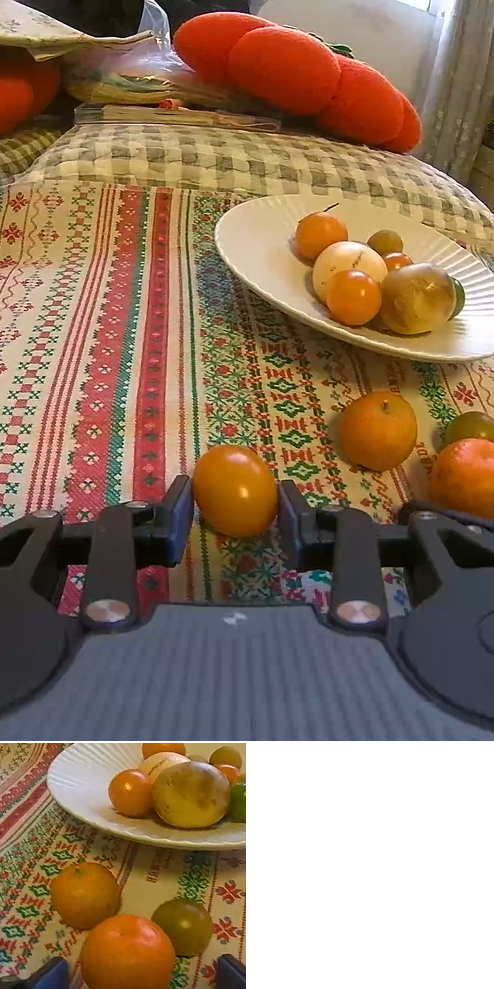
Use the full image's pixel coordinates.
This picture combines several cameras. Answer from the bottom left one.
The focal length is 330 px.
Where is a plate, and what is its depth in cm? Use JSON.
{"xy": [77, 780], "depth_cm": 24.2}
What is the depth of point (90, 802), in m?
0.224
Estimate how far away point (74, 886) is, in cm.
17.1
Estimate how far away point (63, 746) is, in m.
0.356
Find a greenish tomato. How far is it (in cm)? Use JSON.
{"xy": [182, 926], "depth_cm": 15.9}
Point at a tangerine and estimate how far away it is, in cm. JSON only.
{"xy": [85, 895], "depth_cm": 16.9}
